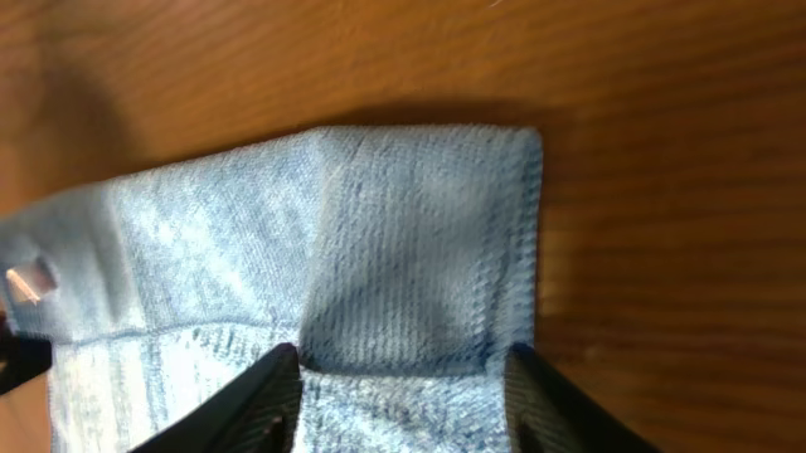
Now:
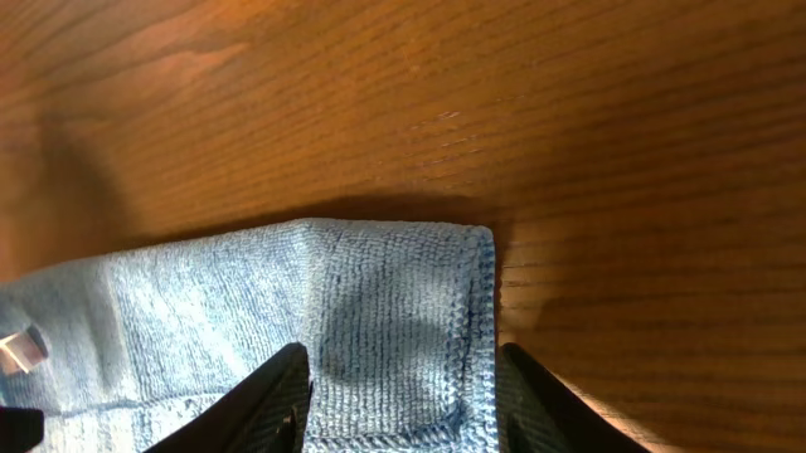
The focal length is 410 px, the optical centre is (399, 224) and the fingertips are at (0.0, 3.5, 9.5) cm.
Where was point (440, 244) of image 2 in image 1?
[480, 146]
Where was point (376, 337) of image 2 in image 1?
[399, 255]
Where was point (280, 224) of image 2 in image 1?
[293, 135]
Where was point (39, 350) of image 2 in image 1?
[48, 280]
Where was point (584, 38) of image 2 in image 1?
out of view
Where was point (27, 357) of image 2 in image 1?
[37, 287]
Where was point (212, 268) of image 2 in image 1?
[219, 186]
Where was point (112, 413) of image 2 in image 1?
[122, 341]
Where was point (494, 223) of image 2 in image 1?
[542, 127]
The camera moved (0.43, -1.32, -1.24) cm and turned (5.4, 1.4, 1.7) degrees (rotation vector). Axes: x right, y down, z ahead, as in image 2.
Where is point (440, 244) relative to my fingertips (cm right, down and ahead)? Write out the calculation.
Match in image 1: (480, 146)
Lens distortion: small
Without the rotation = (480, 146) rotated by (-5.4, -1.4, -1.7) degrees = (467, 184)
Shift in y = 184 - 244 = -60 px
Pixels from centre = 184 - 224 = -40 px
Depth = (focal length * move down - pixels from centre * move ahead) / shift = (410 * (-1.32) - (-40) * (-1.24)) / (-60) = (-541.2 - 49.6) / (-60) = -590.8 / (-60) = 9.8 cm
Right of the camera = (x - centre x) * depth / focal length = (440 - 399) * 9.8 / 410 = 1.0 cm
Down from the camera = (y - centre y) * depth / focal length = (244 - 224) * 9.8 / 410 = 0.5 cm
Offset = (right, down, depth) - fingertips = (1.0, 0.5, 9.8) - (0.0, 3.5, 9.5) = (1.0, -3.0, 0.3) cm
Between the fingers? no
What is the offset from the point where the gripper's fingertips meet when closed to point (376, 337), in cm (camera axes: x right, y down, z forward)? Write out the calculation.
Match in image 1: (399, 255)
Lens distortion: small
Without the rotation = (399, 255) rotated by (-5.4, -1.4, -1.7) degrees = (390, 294)
Shift in y = 294 - 337 = -43 px
Pixels from centre = 294 - 224 = 70 px
Depth = (focal length * move down - pixels from centre * move ahead) / shift = (410 * (-1.32) - 70 * (-1.24)) / (-43) = (-541.2 - (-86.8)) / (-43) = -454.4 / (-43) = 10.6 cm
Right of the camera = (x - centre x) * depth / focal length = (376 - 399) * 10.6 / 410 = -0.6 cm
Down from the camera = (y - centre y) * depth / focal length = (337 - 224) * 10.6 / 410 = 2.9 cm
Offset = (right, down, depth) - fingertips = (-0.6, 2.9, 10.6) - (0.0, 3.5, 9.5) = (-0.6, -0.6, 1.1) cm
Between the fingers? maybe
